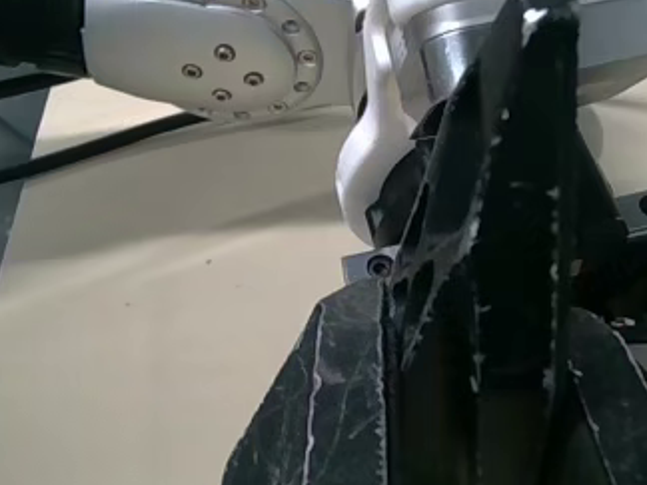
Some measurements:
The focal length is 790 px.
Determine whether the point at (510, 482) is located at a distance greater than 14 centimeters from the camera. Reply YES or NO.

NO

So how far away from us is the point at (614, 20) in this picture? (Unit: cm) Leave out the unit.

10.6

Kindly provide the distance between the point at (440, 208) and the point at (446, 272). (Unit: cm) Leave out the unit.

0.6

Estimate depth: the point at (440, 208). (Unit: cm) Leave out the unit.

7.0

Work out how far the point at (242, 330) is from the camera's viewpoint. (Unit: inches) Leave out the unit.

8.4

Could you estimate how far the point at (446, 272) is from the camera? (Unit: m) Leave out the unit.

0.066

